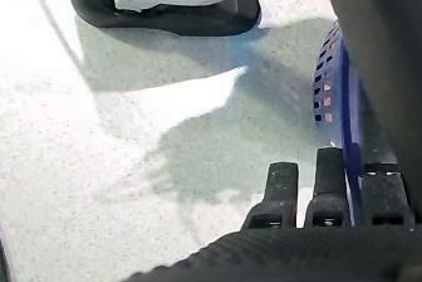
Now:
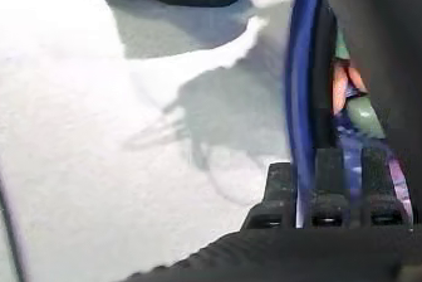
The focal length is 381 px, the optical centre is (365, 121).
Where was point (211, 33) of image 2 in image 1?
[225, 63]
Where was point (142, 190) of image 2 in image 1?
[152, 235]
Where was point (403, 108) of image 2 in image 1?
on the gripper
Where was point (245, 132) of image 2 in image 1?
[262, 167]
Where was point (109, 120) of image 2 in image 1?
[118, 159]
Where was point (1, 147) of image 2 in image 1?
[0, 194]
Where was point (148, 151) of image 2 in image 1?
[159, 192]
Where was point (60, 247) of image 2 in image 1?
out of view
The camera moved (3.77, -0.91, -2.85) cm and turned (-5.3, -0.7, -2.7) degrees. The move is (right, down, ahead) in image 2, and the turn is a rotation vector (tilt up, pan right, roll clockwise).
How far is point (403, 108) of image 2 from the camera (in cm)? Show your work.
Match in image 1: it moves with the camera, so can't triangulate
Depth by eye ≈ 6.5 cm
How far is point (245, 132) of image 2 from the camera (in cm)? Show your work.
Match in image 1: (262, 167)
Lens distortion: small
With the camera's turn undone = (262, 167) rotated by (5.3, 0.7, 2.7) degrees = (266, 127)
Disparity in x = 266 - 245 = 21 px
Pixels from centre = 266 - 365 = -99 px
Depth = (focal length * move right - pixels from centre * move ahead) / disparity = (381 * 3.77 - (-99) * (-2.85)) / 21 = (1436.37 - 282.15) / 21 = 1154.22 / 21 = 55.0 cm
